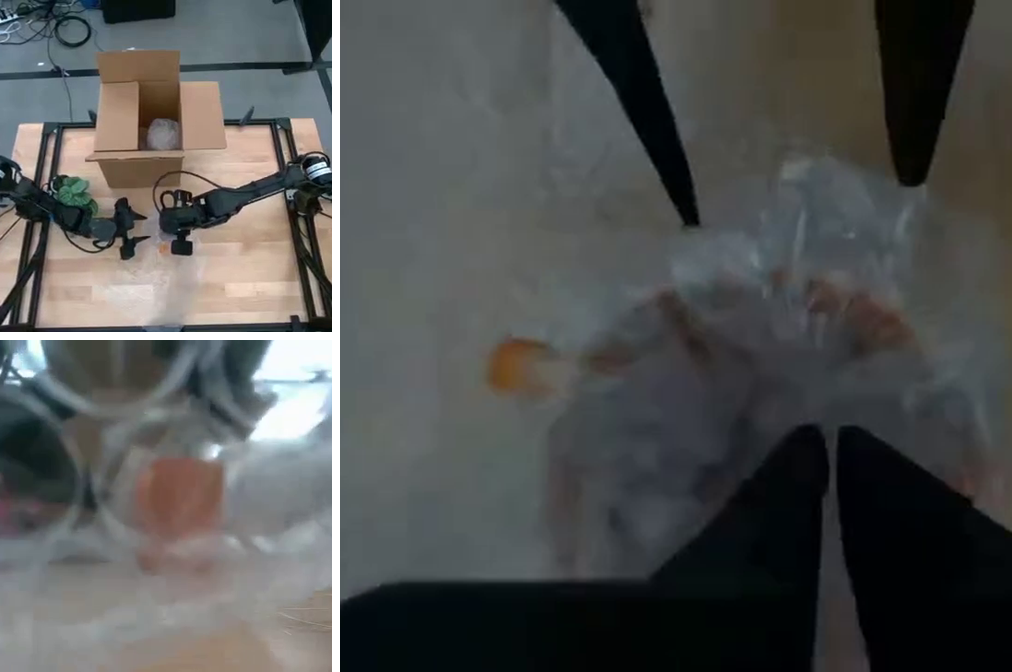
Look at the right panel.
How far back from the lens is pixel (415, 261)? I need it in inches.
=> That's 9.5in.
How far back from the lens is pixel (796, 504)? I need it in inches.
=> That's 2.7in.
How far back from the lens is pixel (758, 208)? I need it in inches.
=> That's 9.2in.
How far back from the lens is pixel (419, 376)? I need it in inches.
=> That's 9.1in.
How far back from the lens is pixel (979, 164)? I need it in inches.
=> That's 9.3in.
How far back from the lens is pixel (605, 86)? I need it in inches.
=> That's 9.8in.
